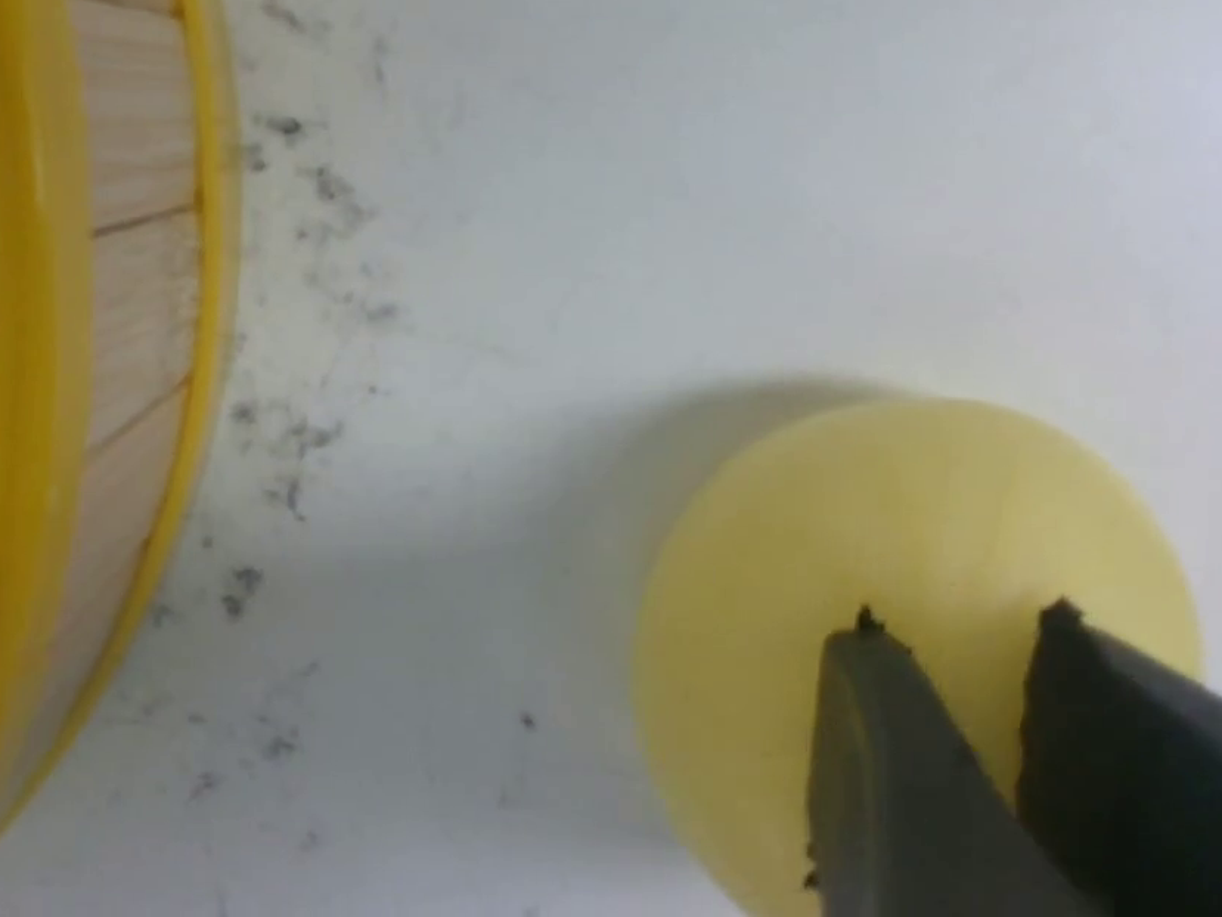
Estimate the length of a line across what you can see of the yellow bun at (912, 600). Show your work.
Actual size ≈ 5.2 cm
Endpoints: (649, 762), (1116, 475)
Apparent size = sqrt((1116 - 649)^2 + (762 - 475)^2) = 548 px
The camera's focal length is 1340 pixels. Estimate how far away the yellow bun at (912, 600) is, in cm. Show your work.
Distance from the camera = focal length * actual size / apparent size = 1340 * 5.2 / 548 = 12.7 cm
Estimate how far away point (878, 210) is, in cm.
14.2
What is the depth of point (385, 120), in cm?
14.5
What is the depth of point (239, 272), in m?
0.150
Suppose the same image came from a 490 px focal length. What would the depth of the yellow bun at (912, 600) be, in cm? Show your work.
Distance from the camera = focal length * actual size / apparent size = 490 * 5.2 / 548 = 4.6 cm
